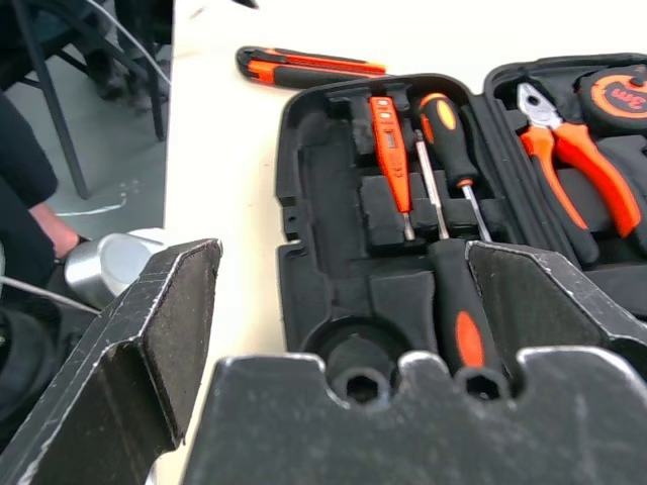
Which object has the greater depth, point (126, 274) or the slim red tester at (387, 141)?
point (126, 274)
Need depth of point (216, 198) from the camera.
29.2 centimeters
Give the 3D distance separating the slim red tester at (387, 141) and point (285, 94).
12.3 centimeters
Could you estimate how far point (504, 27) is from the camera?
38.6 centimeters
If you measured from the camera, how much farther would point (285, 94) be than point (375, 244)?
11.1 centimeters
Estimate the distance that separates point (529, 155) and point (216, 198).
21.5 centimeters
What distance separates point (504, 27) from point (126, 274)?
44.4 centimeters
